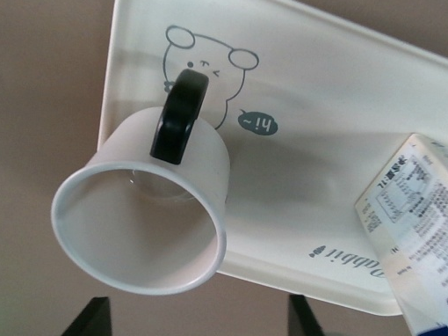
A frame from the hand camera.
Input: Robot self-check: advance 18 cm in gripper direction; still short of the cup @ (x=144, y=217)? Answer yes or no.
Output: no
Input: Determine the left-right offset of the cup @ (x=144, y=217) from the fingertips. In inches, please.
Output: left 1.8 in
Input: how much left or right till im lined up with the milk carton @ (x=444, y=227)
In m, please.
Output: right 0.132 m
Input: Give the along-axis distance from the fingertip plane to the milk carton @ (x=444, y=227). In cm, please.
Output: 2.4 cm
